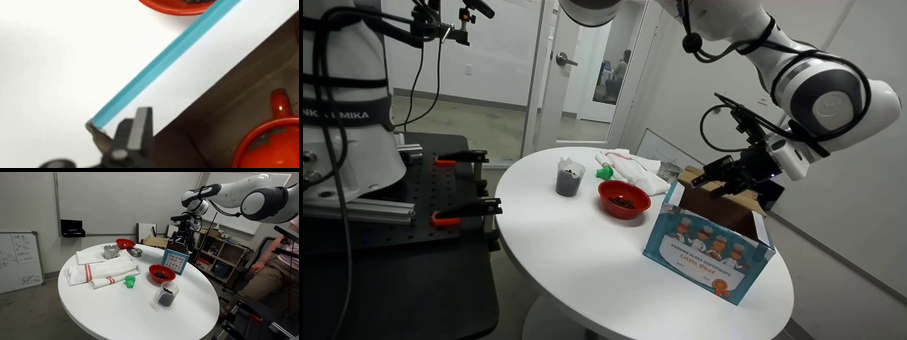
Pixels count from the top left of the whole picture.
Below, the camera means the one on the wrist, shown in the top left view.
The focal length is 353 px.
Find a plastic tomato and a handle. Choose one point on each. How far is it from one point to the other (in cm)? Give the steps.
Plastic tomato: at (281, 164), depth ≈ 22.9 cm
Handle: at (280, 102), depth ≈ 26.3 cm
Gap in the image plane ≈ 3.9 cm
Depth gap = 26.3 − 22.9 = 3.4 cm
Distance = √(gap in the image plane² + depth gap²) = √(3.9² + 3.4²) = 5.2 cm
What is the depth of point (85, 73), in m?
0.410
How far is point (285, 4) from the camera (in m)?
0.186
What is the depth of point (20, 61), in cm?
44.8
